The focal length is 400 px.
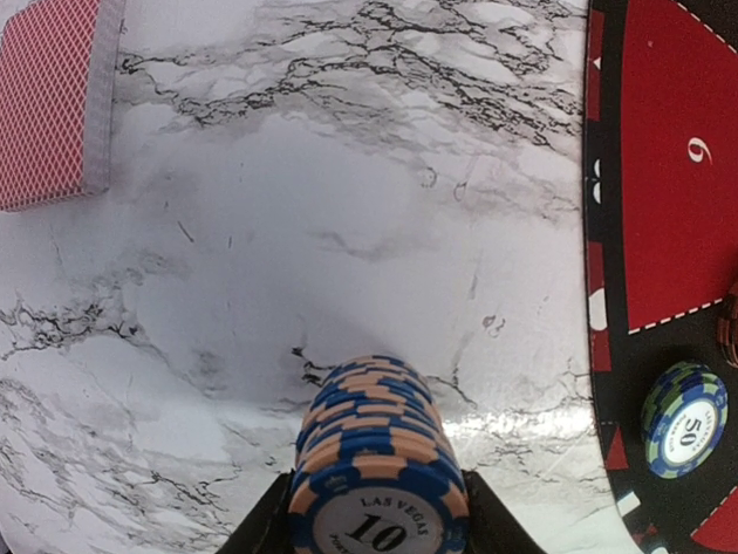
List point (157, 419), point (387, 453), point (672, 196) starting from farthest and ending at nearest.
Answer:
1. point (157, 419)
2. point (672, 196)
3. point (387, 453)

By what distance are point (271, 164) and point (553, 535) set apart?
0.185 m

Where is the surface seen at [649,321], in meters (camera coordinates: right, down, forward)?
(0.101, 0.015, 0.117)

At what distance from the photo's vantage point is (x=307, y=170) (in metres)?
0.120

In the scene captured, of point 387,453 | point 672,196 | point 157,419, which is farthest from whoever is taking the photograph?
point 157,419

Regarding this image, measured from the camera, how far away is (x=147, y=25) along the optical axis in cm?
11.6

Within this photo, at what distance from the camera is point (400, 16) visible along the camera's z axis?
0.112 meters

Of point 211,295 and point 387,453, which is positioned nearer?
point 387,453

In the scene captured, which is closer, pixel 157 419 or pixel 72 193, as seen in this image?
pixel 72 193

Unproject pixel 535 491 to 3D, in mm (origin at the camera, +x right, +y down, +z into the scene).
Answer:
(65, 84, 130)

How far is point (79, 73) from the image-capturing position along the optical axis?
0.335ft

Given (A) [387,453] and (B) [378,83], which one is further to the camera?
(B) [378,83]

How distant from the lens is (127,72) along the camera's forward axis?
11.8 cm

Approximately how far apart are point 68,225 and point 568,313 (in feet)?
0.626

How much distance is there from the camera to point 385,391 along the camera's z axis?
98 millimetres

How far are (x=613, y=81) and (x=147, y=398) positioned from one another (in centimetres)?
20.9

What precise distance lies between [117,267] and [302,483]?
0.353ft

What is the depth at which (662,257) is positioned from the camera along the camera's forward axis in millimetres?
114

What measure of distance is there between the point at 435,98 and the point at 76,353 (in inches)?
6.68

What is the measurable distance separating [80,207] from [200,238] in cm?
5.9

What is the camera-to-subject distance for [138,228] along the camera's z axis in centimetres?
12.6

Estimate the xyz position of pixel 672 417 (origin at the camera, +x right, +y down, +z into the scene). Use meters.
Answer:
(0.106, 0.048, 0.104)

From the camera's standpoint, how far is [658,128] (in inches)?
4.27
